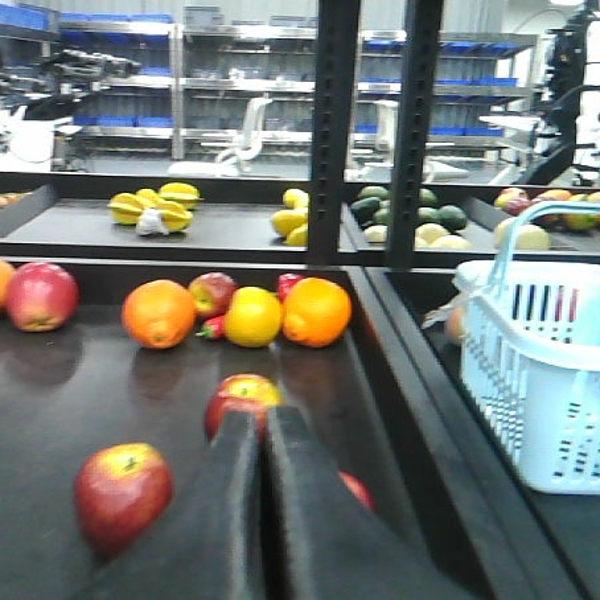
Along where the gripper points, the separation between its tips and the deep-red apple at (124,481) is 29.0 cm.
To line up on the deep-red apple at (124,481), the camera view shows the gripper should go down.
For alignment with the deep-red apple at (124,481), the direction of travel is left.
